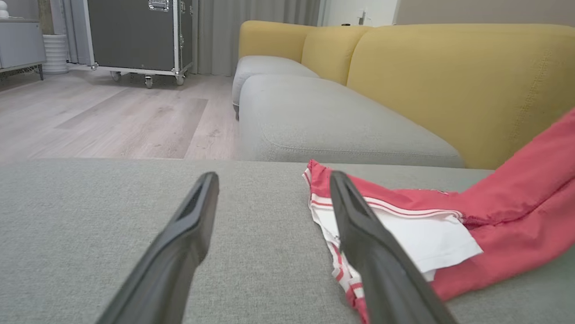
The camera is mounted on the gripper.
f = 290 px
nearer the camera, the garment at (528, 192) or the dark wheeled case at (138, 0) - the garment
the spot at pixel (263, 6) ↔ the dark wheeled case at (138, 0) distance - 154.6 centimeters
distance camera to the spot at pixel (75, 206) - 28.9 centimeters
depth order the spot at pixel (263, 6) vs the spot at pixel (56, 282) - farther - the spot at pixel (263, 6)
